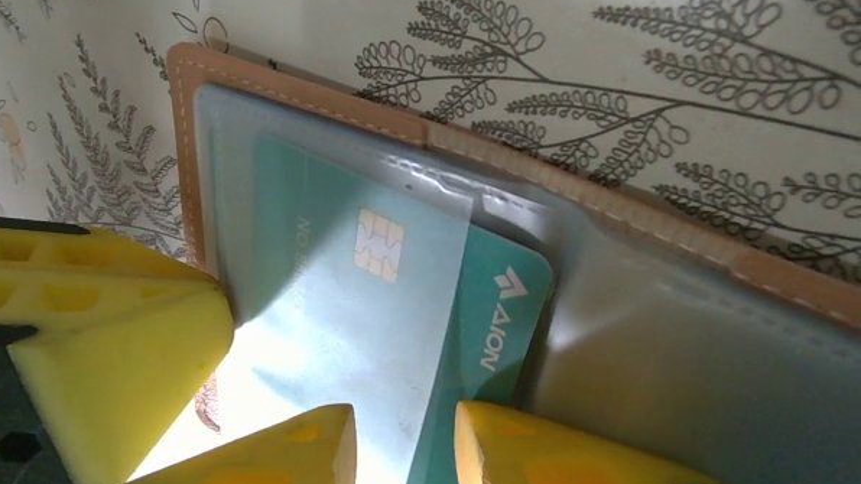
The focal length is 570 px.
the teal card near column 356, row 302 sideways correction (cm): left: 1
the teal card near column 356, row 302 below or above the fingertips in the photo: above
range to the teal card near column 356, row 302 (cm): 10
